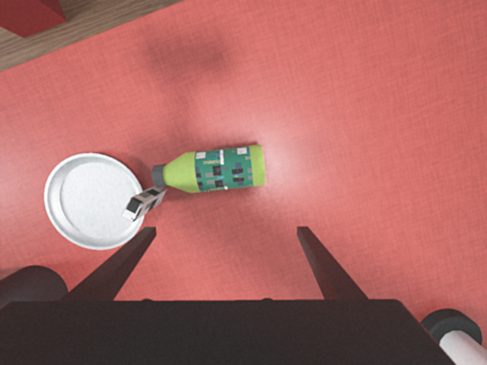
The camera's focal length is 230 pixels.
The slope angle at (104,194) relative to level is 0°.
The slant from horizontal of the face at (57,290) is 89°.
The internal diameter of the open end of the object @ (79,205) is 0.13 m.
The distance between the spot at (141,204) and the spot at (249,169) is 0.12 m.
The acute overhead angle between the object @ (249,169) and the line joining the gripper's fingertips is 6°.
